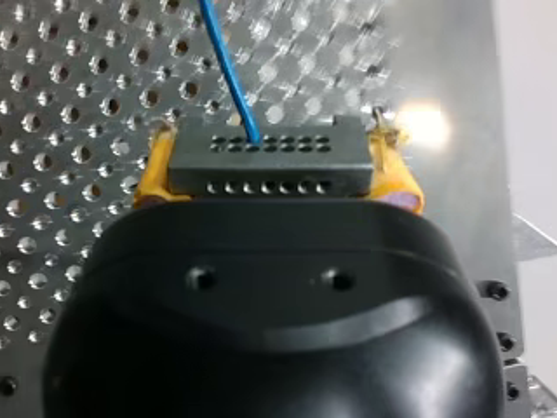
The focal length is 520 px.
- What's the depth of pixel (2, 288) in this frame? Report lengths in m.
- about 0.271m
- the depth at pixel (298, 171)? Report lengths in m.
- about 0.123m
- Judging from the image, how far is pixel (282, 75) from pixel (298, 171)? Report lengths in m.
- about 0.148m
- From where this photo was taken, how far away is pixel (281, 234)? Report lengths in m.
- about 0.092m
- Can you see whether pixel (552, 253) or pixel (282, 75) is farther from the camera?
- pixel (552, 253)
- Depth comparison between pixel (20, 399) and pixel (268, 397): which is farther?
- pixel (20, 399)
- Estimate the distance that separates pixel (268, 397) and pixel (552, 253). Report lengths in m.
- about 0.286m
